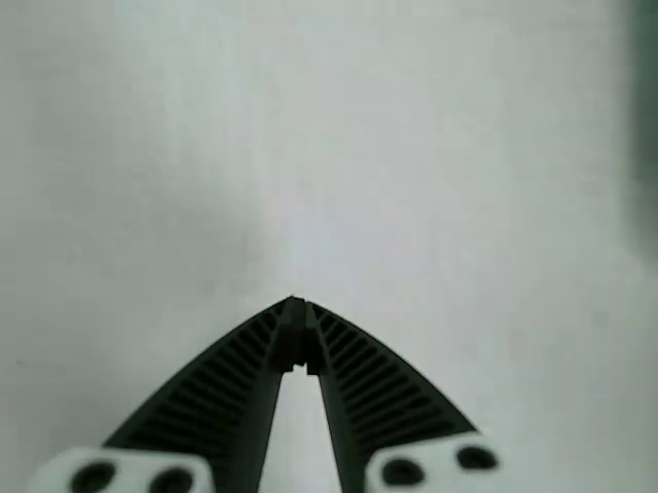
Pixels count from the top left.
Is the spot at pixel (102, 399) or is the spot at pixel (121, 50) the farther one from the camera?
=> the spot at pixel (102, 399)
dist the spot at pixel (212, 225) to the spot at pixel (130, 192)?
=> about 0.034 m
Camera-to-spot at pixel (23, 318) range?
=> about 0.192 m
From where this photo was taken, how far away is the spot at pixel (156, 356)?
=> about 0.188 m
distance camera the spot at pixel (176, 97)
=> about 0.168 m
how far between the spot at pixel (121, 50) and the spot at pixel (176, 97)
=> about 0.025 m
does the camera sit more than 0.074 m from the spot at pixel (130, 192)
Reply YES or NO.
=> YES
